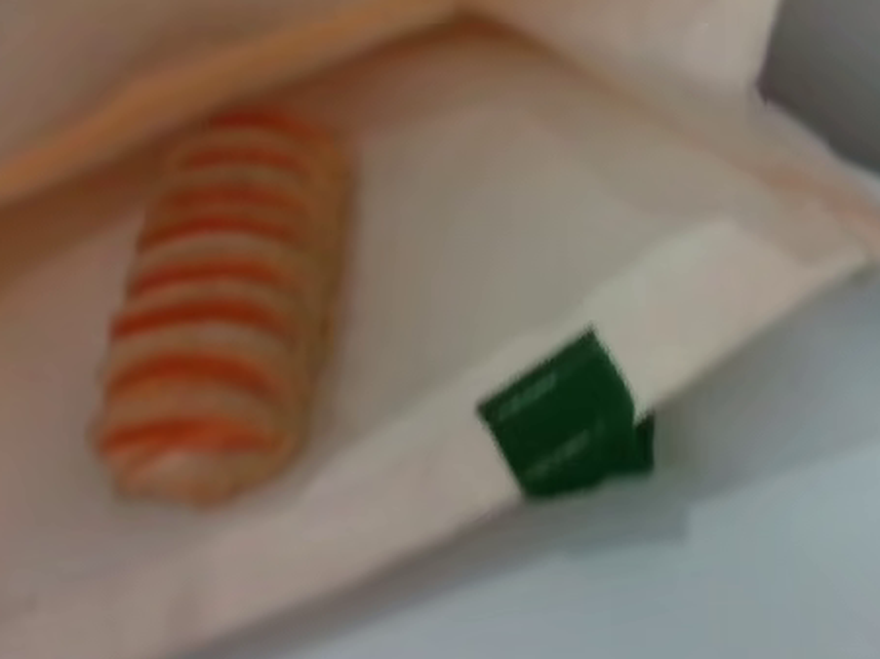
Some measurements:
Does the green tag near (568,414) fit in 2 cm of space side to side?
nope
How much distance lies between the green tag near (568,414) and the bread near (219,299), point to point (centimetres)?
Estimated: 10.8 cm.
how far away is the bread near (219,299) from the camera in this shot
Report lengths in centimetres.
34.2 cm or so.
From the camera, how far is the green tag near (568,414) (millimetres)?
I'd say 310 mm.
